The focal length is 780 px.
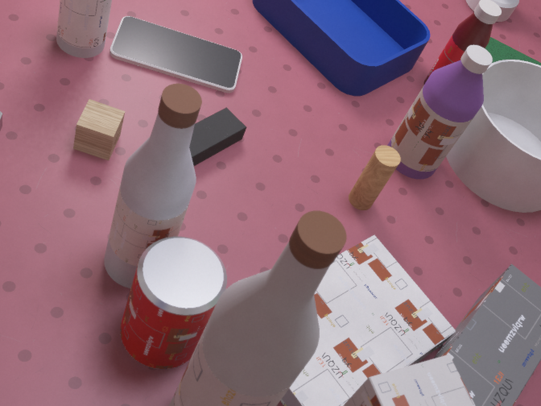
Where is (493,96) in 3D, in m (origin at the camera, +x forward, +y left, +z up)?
(1.017, -0.292, 0.140)

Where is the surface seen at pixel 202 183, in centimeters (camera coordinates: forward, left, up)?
(83.8, 7.3, 2.1)

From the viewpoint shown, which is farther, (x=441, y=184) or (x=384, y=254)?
(x=441, y=184)

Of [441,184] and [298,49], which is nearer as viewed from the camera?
[441,184]

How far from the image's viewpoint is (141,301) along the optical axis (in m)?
0.630

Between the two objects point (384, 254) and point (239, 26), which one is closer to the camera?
point (384, 254)

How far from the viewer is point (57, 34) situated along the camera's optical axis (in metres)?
0.891

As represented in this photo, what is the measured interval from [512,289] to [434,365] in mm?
266

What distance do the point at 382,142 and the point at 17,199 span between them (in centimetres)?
43.4

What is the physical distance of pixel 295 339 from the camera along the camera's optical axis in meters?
0.508

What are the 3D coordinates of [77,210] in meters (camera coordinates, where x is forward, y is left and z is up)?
(0.774, 0.189, -0.008)

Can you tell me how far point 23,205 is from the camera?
76.1 cm

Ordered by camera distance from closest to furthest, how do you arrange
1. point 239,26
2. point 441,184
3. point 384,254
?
point 384,254 < point 441,184 < point 239,26

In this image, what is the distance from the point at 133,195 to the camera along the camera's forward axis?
638 millimetres

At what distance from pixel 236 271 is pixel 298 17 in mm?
370

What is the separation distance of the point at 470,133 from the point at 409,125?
83 mm

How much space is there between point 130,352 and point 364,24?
598mm

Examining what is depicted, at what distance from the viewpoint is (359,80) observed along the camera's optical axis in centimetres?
96.8

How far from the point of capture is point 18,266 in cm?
72.1

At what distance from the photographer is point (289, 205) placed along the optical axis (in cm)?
85.4

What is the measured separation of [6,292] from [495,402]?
447 mm

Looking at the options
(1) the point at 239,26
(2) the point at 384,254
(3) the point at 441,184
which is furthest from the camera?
(1) the point at 239,26

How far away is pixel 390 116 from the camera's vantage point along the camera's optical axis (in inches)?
38.88
